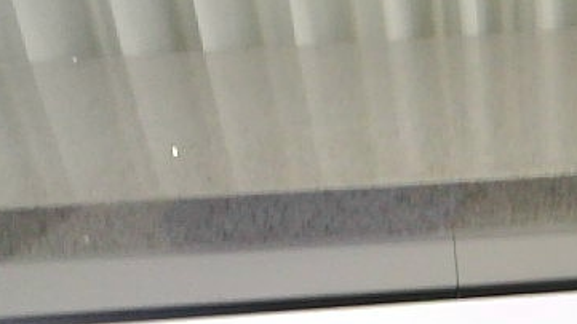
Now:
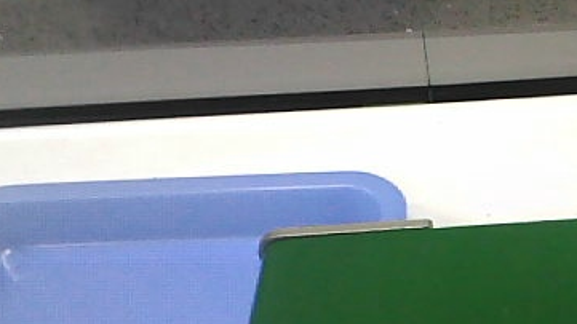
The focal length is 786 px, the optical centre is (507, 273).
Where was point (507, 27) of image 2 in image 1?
[527, 228]
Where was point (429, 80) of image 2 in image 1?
[458, 283]
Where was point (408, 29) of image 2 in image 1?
[441, 228]
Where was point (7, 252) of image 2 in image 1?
out of view
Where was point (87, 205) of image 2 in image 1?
out of view
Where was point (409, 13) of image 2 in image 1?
[443, 216]
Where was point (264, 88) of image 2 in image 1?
[309, 288]
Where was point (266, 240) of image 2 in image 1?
out of view
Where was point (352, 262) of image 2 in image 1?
out of view
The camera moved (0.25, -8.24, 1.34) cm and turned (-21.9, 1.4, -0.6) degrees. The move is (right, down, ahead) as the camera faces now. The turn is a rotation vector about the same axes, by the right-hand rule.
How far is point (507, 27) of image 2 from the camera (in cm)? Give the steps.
In image 1: (527, 228)
Lens distortion: small
With the camera's turn undone = (527, 228) rotated by (21.9, -1.4, 0.6) degrees = (511, -96)
Shift in y = -96 - 27 = -123 px
Pixels from centre = -96 - 273 = -369 px
Depth = (focal length × move down - pixels from centre × move ahead) / shift = (786 × (-8.24) - (-369) × 1.34) / (-123) = (-6476.64 - (-494.46)) / (-123) = -5982.18 / (-123) = 48.6 cm
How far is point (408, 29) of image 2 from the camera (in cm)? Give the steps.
In image 1: (441, 228)
Lens distortion: small
With the camera's turn undone = (441, 228) rotated by (21.9, -1.4, 0.6) degrees = (416, -98)
Shift in y = -98 - 29 = -127 px
Pixels from centre = -98 - 273 = -371 px
Depth = (focal length × move down - pixels from centre × move ahead) / shift = (786 × (-8.24) - (-371) × 1.34) / (-127) = (-6476.64 - (-497.14)) / (-127) = -5979.5 / (-127) = 47.1 cm
